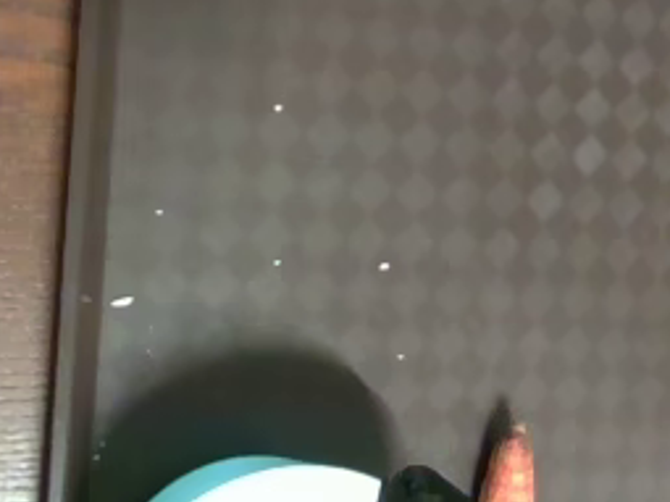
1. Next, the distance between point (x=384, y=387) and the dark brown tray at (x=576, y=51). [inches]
6
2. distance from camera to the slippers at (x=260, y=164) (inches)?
Not in frame.
